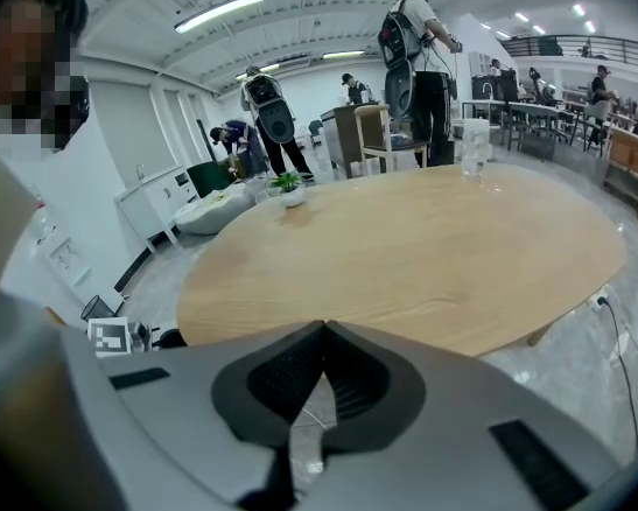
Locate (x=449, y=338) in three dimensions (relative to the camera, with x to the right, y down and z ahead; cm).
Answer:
(12.1, 8.2, 13.7)

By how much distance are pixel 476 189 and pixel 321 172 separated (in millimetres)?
2365

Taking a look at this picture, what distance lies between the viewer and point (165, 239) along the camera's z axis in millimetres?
1978

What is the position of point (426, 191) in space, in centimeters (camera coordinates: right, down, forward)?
(24.4, -14.1, 34.5)

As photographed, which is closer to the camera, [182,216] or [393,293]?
[393,293]

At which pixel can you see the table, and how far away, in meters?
(423, 245), 0.233 meters

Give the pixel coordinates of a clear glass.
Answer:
[472,151]

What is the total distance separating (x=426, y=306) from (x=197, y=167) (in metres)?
3.328

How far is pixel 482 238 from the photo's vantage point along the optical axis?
0.677 feet

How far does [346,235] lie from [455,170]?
41.9cm

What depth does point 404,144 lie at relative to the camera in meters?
0.939

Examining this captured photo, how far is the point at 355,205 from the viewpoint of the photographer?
14.55 inches

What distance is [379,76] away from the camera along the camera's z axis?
3118 mm

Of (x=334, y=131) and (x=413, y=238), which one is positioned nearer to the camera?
(x=413, y=238)

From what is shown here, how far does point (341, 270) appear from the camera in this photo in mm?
243

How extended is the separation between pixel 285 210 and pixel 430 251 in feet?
1.144

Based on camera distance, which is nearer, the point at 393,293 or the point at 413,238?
the point at 393,293

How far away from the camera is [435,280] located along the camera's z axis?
0.187 meters

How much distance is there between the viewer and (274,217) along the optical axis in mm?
428
